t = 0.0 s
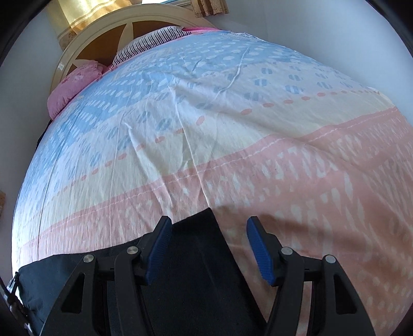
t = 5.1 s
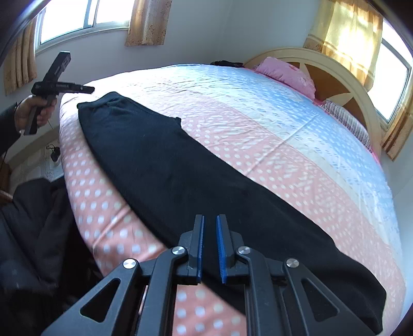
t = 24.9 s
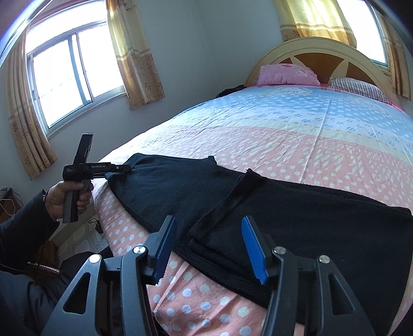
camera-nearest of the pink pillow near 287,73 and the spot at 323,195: The spot at 323,195
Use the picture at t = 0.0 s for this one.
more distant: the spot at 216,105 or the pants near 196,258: The spot at 216,105
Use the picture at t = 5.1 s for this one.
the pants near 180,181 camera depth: 219 mm
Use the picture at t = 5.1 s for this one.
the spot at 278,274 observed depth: 64 mm
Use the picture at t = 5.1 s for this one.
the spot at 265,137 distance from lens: 371 mm
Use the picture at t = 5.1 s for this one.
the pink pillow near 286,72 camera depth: 1042 mm
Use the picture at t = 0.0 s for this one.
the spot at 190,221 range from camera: 134 mm
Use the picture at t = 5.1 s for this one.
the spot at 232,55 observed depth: 1658 mm
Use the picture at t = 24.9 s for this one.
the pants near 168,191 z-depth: 257 mm
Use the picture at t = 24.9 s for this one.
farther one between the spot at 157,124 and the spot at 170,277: The spot at 157,124
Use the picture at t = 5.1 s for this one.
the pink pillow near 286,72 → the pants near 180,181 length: 1438 mm
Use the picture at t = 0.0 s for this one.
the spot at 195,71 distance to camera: 304 mm
